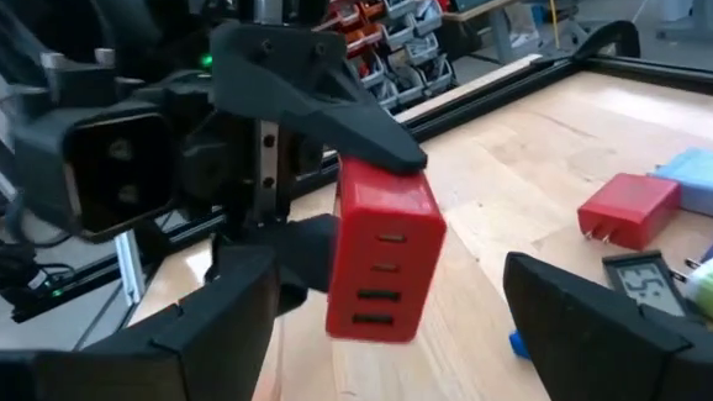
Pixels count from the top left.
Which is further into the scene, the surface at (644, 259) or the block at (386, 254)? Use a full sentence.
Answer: Checking the surface at (644, 259) against the block at (386, 254), the farther from the camera turns out to be the surface at (644, 259).
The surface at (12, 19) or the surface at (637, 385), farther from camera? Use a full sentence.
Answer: Depth comparison of the surface at (12, 19) and the surface at (637, 385): the farther is the surface at (12, 19).
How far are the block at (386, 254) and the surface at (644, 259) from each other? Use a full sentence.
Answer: The direct distance between the block at (386, 254) and the surface at (644, 259) works out to 24.2 cm.
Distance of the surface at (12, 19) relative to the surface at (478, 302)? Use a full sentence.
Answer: distance from the surface at (478, 302) to the surface at (12, 19) is roughly 31.7 cm
